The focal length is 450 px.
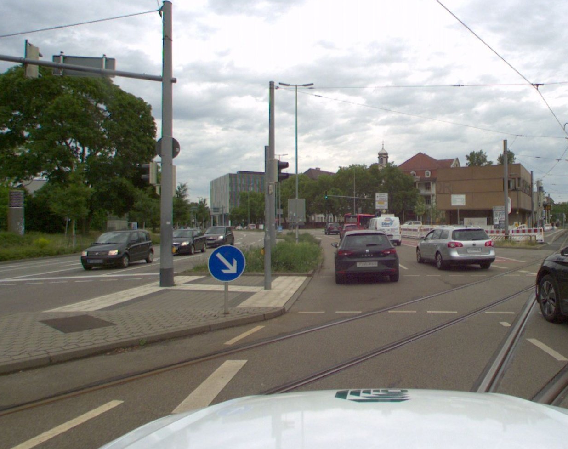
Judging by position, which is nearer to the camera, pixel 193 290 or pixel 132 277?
pixel 193 290

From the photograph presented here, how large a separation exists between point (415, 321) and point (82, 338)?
462cm

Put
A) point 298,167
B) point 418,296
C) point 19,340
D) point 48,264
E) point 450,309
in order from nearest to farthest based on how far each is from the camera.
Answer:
point 19,340, point 450,309, point 418,296, point 48,264, point 298,167

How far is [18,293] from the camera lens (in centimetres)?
1271

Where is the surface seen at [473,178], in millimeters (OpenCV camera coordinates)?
(20775, -4971, 45789)

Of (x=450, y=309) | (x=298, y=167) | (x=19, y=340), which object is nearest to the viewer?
(x=19, y=340)

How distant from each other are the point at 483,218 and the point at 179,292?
42178 millimetres

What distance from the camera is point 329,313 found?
7.94m

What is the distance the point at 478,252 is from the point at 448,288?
3914mm

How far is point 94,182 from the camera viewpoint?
172ft

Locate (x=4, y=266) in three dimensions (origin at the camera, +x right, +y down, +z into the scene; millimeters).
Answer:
(-13071, 1980, 24460)

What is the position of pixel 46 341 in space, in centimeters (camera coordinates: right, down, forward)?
(-290, 145, 629)

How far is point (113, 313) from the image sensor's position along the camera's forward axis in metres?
8.23

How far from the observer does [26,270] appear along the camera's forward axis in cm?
2116

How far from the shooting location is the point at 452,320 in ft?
22.5

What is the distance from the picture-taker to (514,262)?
16.5 metres

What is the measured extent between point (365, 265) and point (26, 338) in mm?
7006

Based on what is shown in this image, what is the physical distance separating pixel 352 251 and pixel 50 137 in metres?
46.8

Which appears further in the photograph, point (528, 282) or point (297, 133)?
point (297, 133)

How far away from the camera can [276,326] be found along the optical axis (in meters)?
7.04

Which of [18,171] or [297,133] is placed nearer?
[297,133]

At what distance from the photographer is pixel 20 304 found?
10697mm

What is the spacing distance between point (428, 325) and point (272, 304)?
11.5 ft
